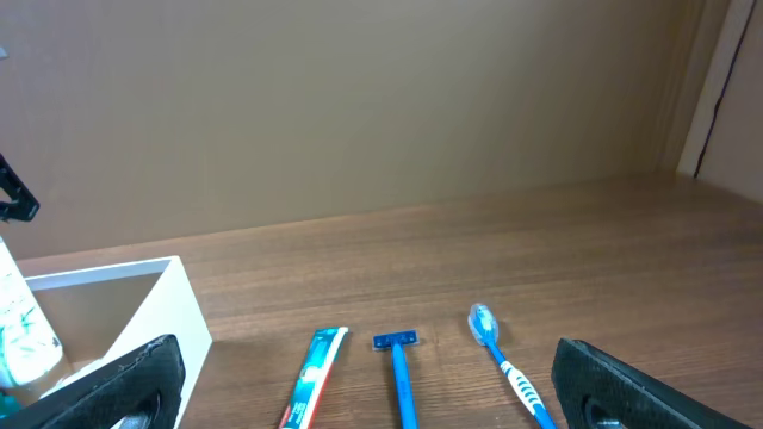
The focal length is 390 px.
1. If the toothpaste tube at pixel (327, 339) tows the blue toothbrush at pixel (483, 323) behind it, which way is the pair heading in the image, left or right?
[A] right
[B] left
[B]
2. If the aim is to nudge the blue toothbrush at pixel (483, 323) so it ends up further from the toothpaste tube at pixel (327, 339), should the gripper contact the blue toothbrush at pixel (483, 323) on its left or right side from the camera's perspective?
[A] left
[B] right
[A]
